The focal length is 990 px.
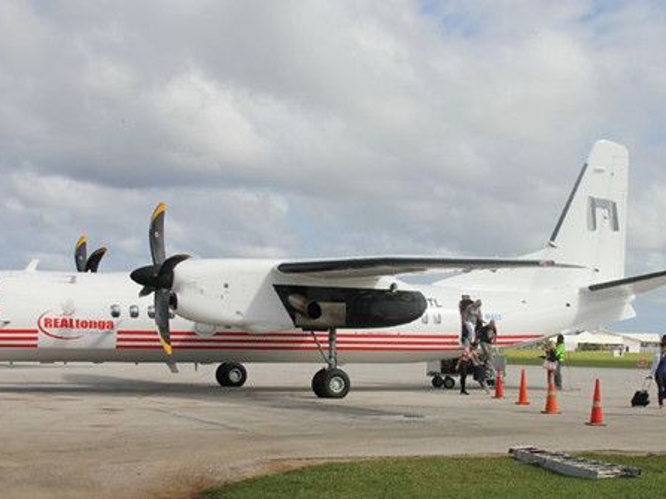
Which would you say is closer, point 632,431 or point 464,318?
point 632,431

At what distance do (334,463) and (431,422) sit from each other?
629cm

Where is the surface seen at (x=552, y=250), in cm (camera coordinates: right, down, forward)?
(676, 5, 3046)

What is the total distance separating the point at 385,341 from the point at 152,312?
22.0 feet

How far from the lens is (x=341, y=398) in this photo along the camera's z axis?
81.1ft

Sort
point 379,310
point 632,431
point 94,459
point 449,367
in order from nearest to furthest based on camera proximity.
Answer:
point 94,459 → point 632,431 → point 379,310 → point 449,367

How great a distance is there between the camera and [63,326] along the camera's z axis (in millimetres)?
24841

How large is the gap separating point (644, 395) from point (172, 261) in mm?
11608

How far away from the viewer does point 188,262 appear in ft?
76.2

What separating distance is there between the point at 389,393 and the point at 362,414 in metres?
7.81

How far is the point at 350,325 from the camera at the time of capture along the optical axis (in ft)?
81.7

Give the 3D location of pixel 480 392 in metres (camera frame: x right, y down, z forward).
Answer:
(4.28, 4.15, 28.68)

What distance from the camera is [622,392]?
2975cm

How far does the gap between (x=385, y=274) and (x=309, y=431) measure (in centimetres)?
812

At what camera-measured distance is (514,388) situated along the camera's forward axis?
3153 centimetres

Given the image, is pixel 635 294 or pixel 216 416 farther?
pixel 635 294

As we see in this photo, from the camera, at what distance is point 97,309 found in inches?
993

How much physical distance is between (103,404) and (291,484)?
12.1m

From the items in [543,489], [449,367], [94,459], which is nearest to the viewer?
[543,489]

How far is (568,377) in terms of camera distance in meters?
39.7

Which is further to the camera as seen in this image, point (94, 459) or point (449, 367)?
point (449, 367)

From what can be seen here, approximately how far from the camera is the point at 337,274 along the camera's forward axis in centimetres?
2416

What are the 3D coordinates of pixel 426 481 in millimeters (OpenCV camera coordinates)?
(1009, 2497, 10633)
